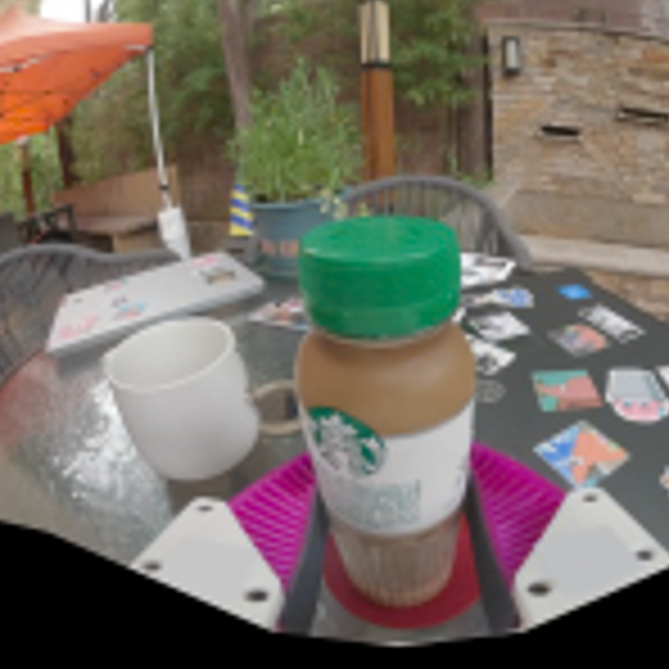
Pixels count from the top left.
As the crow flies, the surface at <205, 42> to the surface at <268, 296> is 364.8 centimeters.
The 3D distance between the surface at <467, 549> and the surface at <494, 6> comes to 355.7 centimeters.
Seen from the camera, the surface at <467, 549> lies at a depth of 17.8 centimeters.
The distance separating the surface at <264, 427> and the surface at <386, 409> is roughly 20.6 centimeters.
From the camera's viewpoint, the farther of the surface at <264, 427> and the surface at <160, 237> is the surface at <160, 237>.
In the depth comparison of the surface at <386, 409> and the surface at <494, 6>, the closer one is the surface at <386, 409>.
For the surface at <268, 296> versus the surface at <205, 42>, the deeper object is the surface at <205, 42>.
